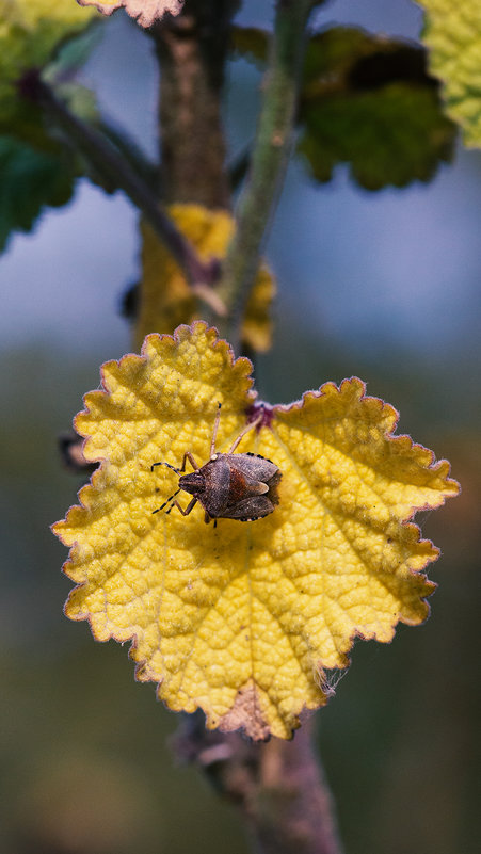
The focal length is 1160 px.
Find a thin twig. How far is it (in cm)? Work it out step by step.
Pixel: (123, 181)
Opposite edges: (29, 73), (221, 309)
Size in pixels = √((221 - 29)² + (309 - 73)²) = 304 px
Physical size ≈ 4.4 cm
Depth = focal length × physical size / size in pixels = 1160 × 4.4 / 304 = 16.8 cm
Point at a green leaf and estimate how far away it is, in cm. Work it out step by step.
Pixel: (371, 111)
Opposite edges: (314, 38), (427, 179)
Size in pixels = √((427 - 314)² + (179 - 38)²) = 181 px
Physical size ≈ 3.1 cm
Depth = focal length × physical size / size in pixels = 1160 × 3.1 / 181 = 19.9 cm
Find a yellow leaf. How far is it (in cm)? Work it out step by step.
Pixel: (261, 568)
Opposite edges: (105, 367), (351, 645)
Size in pixels = √((351 - 105)² + (645 - 367)²) = 371 px
Physical size ≈ 4.5 cm
Depth = focal length × physical size / size in pixels = 1160 × 4.5 / 371 = 14.1 cm
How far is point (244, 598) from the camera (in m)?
0.143
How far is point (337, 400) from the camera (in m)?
0.142
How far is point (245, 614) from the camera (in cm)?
14.2
